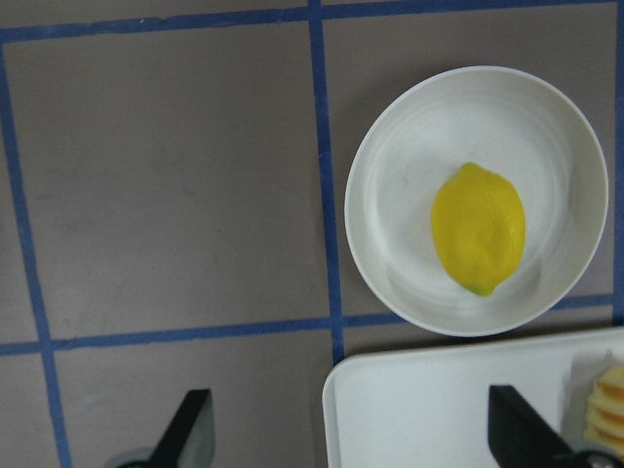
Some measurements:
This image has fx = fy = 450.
Q1. I need to know if pixel 361,340 is closer than 250 mm to the camera.
A1. no

Q2. how far is pixel 457,140 from pixel 361,340 in real life
Use mm. Leave out the unit.
A2. 177

Q3. Straight-line distance, pixel 313,119 to pixel 297,83? Use mm. Leave out the unit.
A3. 29

Q4. How far does pixel 575,336 lie from the point of view of this shot? Use mm. Leave out the unit.
A4. 375

